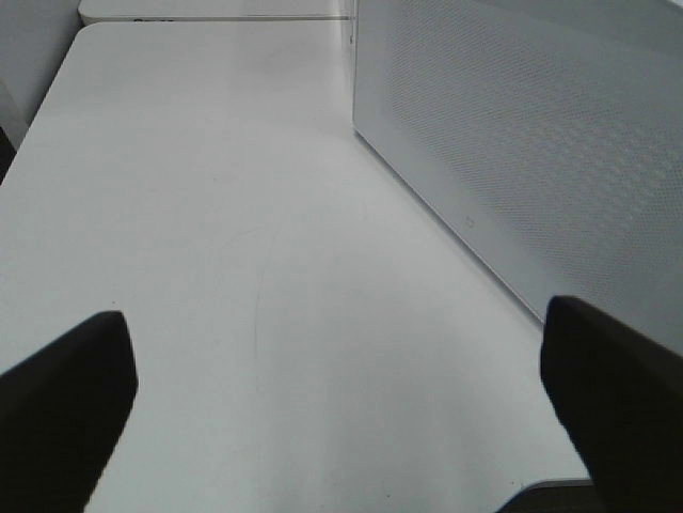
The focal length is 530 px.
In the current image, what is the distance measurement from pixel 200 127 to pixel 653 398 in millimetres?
525

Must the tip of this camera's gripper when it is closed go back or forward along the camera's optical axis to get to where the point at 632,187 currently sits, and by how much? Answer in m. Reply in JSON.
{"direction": "forward", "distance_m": 0.162}

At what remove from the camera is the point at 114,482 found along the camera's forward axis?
32.6cm

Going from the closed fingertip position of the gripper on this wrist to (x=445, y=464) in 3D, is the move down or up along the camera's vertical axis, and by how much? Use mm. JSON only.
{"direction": "down", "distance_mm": 114}

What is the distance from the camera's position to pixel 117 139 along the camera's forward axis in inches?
21.29

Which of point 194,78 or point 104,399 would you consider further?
point 194,78

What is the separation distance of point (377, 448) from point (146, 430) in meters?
0.151

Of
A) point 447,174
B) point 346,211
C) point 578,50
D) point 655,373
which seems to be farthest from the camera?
point 346,211

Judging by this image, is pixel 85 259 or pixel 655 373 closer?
pixel 655 373

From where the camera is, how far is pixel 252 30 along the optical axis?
67.9 cm

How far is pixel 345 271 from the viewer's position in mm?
432

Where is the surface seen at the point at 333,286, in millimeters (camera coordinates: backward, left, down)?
(-423, 5, 43)

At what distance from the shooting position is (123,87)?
600 mm

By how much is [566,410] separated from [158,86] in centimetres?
58.7

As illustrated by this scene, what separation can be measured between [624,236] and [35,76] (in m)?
0.604

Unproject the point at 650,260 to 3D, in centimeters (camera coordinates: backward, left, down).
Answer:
(-29.0, -17.0, 1.5)

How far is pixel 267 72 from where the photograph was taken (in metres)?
0.620

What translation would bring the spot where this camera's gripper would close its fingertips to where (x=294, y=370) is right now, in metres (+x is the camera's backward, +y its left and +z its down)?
(-0.255, 0.032, 0.066)

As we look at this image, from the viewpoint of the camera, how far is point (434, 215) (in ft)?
1.556

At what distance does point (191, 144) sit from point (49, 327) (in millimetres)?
222

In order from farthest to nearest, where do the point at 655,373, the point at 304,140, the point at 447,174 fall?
1. the point at 304,140
2. the point at 447,174
3. the point at 655,373

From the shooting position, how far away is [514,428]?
1.150ft

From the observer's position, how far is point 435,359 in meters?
0.382

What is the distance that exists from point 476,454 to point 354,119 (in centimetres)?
33.3

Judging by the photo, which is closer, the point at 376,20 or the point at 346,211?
the point at 376,20

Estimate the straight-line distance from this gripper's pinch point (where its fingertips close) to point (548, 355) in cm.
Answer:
4.8

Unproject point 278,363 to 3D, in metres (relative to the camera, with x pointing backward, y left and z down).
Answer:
(-0.379, 0.044, 0.094)
